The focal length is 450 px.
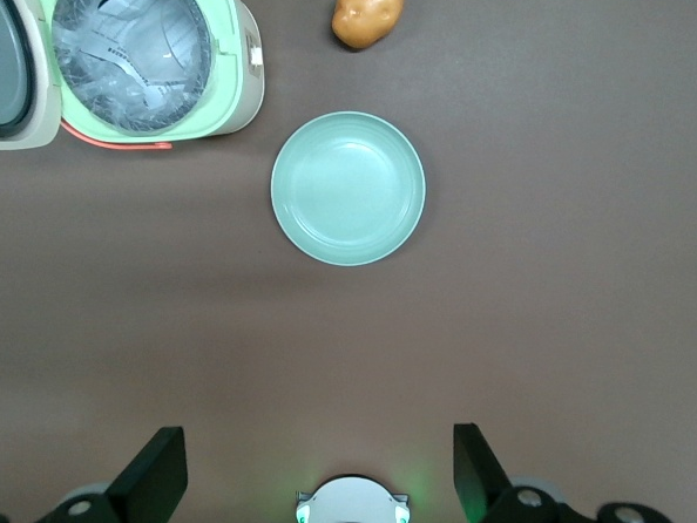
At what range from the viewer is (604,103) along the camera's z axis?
1.837ft

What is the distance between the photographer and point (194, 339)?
0.67 metres

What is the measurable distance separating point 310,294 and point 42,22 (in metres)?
0.41

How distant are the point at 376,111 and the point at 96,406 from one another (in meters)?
0.61

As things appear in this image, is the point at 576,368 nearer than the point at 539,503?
No

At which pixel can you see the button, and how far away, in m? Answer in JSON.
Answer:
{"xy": [256, 55], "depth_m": 0.471}

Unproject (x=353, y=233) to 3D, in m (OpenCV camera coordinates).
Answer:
(0.007, -0.037, 0.609)

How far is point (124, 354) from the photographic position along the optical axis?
67.8 centimetres

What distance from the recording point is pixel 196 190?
606 mm

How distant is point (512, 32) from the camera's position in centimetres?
54.2

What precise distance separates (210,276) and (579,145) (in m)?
0.52

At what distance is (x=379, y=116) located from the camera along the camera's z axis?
22.59 inches

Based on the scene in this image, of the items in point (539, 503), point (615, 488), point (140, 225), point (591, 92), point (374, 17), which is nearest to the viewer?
point (539, 503)

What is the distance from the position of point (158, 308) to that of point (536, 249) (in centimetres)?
54.0

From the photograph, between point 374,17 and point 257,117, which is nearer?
point 374,17

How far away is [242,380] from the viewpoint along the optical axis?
682 millimetres

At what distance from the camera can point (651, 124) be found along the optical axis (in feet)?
1.85

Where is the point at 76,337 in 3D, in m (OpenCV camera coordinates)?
(-0.405, 0.113, 0.672)
